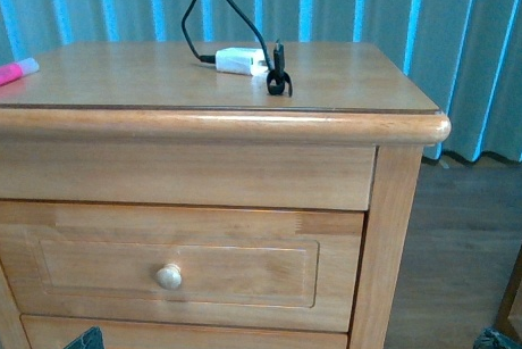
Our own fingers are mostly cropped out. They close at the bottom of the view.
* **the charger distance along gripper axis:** 0.434m
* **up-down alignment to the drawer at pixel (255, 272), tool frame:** 0.187m down
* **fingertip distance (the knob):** 0.353m
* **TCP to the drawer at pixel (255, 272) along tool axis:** 0.299m
